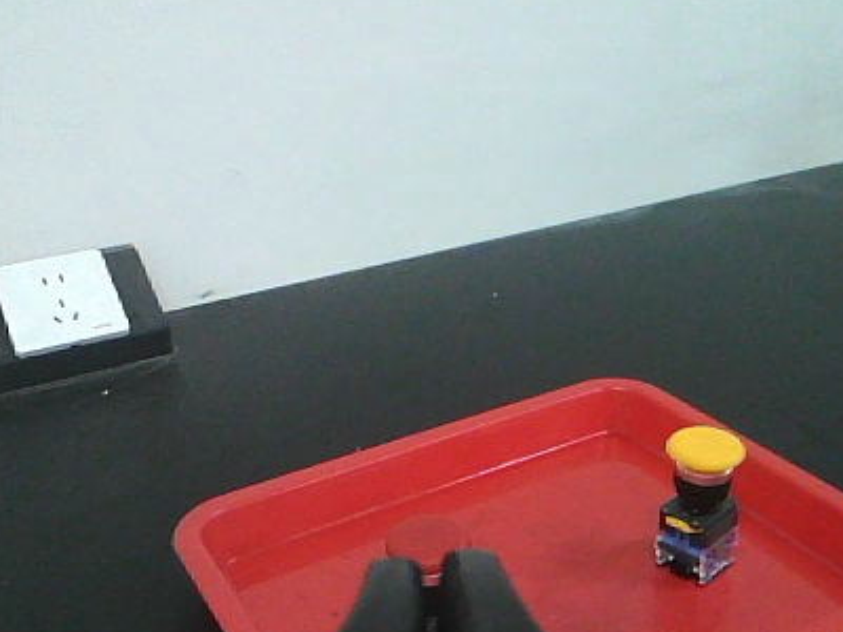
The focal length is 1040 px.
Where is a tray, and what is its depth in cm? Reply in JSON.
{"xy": [551, 483], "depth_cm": 64.1}
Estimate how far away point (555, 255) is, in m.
1.009
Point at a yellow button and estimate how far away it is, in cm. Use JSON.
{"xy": [700, 447], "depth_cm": 52.6}
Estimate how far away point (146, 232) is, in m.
0.882
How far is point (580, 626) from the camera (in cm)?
52.1
